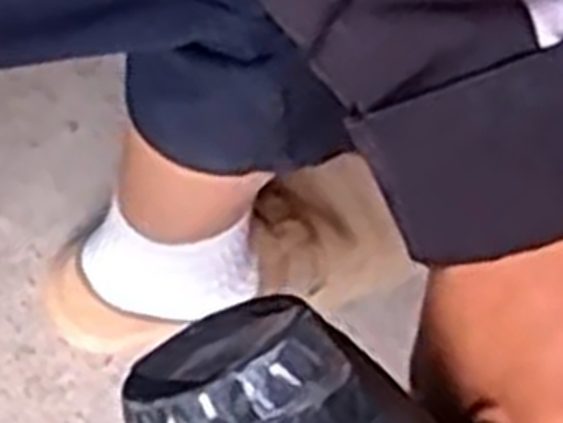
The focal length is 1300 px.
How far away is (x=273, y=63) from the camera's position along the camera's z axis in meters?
0.486

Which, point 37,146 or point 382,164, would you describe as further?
point 37,146

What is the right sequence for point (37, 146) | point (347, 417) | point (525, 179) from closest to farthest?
point (347, 417) → point (525, 179) → point (37, 146)

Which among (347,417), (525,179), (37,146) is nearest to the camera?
(347,417)

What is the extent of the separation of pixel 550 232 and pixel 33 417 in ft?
1.653

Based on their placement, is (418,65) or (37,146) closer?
(418,65)

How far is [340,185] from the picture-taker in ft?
2.600

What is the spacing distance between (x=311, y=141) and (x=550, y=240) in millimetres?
226

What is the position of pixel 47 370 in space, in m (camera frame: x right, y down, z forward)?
(-0.143, 0.097, 0.786)

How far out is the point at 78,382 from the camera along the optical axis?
786mm

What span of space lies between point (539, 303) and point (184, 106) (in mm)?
226

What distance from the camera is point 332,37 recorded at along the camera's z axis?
35.8 centimetres

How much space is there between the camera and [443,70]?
0.344 m

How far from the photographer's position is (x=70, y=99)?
833 millimetres

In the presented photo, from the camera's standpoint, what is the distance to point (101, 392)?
78.5 centimetres

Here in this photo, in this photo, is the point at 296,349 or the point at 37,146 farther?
the point at 37,146

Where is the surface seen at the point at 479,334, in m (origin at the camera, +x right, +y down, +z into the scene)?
(0.052, 0.033, 0.354)

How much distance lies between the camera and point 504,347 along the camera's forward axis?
0.348m

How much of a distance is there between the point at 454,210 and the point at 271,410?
8.4 centimetres

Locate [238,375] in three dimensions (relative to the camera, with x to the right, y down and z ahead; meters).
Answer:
(-0.010, 0.038, 0.300)

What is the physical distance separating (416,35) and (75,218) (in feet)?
1.640

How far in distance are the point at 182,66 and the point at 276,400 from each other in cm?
23.1

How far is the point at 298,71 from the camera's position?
0.494 meters
